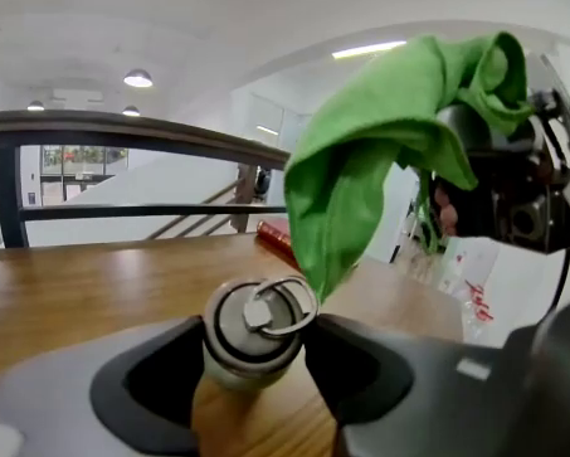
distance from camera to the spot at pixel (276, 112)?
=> 350.2 cm or so.
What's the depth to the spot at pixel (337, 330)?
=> Maybe 7.2 cm.
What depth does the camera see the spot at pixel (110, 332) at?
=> It's roughly 13.9 cm from the lens.
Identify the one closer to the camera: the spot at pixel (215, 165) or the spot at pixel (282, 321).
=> The spot at pixel (282, 321) is in front.
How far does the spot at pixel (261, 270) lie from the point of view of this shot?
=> 38.2 cm or so.
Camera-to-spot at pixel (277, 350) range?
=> Somewhere near 7.9 cm.
